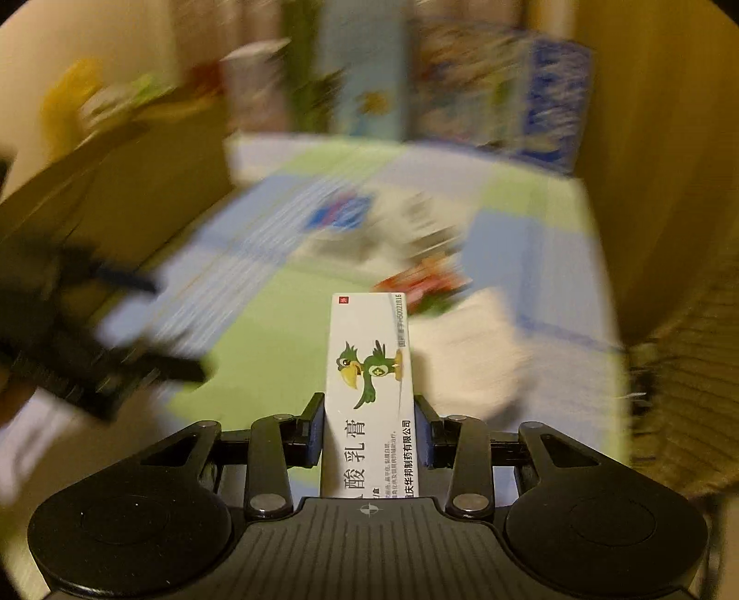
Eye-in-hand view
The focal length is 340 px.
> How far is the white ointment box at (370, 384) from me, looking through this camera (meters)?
0.134 meters
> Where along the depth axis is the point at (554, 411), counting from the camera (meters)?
0.203 meters
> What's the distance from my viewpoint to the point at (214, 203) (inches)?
16.7 inches
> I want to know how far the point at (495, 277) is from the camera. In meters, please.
0.301 meters
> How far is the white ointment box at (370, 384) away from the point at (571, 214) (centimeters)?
40.5 centimeters
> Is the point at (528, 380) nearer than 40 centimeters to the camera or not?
yes
